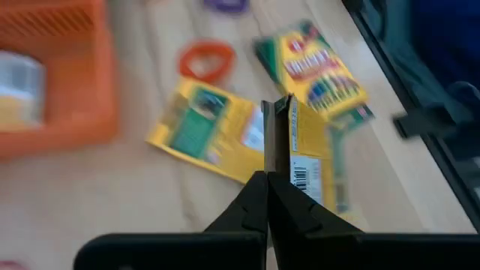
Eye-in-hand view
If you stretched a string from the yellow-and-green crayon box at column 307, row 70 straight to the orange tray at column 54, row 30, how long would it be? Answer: Roughly 22.4 centimetres
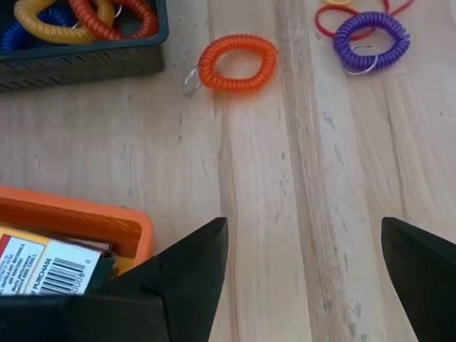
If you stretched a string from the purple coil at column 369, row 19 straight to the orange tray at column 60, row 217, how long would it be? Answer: Roughly 22.6 centimetres
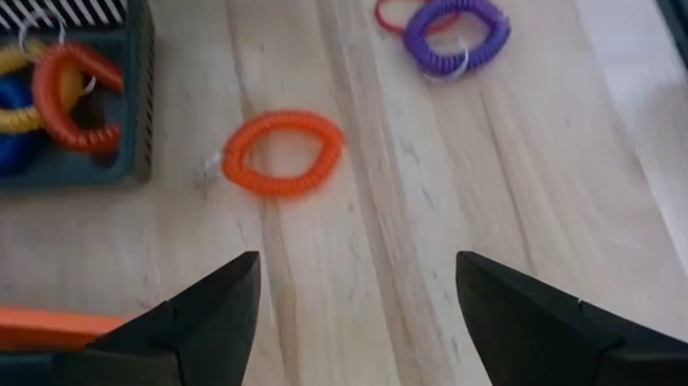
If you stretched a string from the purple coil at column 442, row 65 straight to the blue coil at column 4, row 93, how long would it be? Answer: Roughly 21.2 centimetres
